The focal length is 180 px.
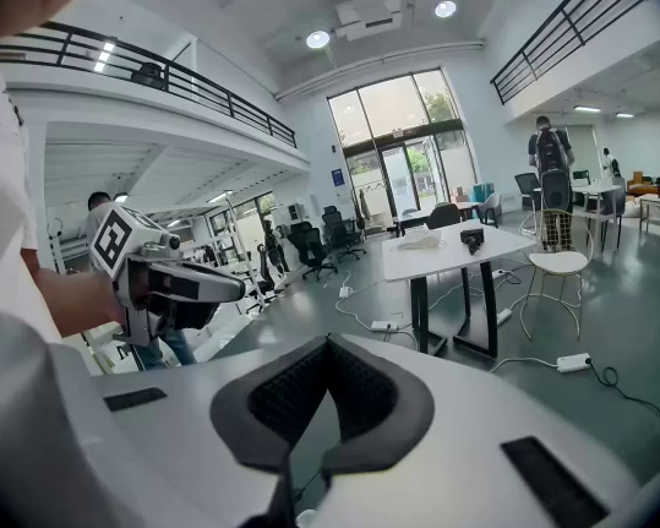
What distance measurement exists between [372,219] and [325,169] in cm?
204.6

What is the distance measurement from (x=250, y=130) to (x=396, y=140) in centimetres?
395.5

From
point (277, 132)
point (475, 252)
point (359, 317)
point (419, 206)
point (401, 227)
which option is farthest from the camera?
point (419, 206)

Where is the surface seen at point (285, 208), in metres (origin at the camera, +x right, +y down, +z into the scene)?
(-1.293, -1.595, 5.154)

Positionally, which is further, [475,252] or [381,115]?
[381,115]

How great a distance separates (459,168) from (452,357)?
5412 millimetres

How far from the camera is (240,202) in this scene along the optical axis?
588.1 centimetres

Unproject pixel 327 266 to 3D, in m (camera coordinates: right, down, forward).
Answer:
(-0.046, 0.047, 3.423)

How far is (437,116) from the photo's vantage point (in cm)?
385.9

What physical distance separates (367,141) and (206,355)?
5.93m

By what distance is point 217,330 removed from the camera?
261.6 cm

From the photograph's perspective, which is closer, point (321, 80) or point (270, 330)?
point (270, 330)

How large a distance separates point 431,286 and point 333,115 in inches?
213.14

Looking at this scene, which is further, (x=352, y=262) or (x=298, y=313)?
(x=352, y=262)

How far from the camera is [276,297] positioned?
3157mm

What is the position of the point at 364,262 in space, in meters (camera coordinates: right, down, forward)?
(0.648, -0.018, 3.475)

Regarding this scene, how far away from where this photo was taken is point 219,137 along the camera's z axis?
6.458ft

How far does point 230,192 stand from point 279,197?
1.65 m

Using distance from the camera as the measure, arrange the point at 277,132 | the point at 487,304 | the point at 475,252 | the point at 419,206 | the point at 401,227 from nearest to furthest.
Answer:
the point at 475,252, the point at 487,304, the point at 401,227, the point at 277,132, the point at 419,206

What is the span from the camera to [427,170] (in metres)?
4.55

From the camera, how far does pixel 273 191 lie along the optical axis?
5.47 meters

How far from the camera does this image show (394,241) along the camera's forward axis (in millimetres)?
1319

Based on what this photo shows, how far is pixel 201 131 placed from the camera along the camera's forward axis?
65.96 inches
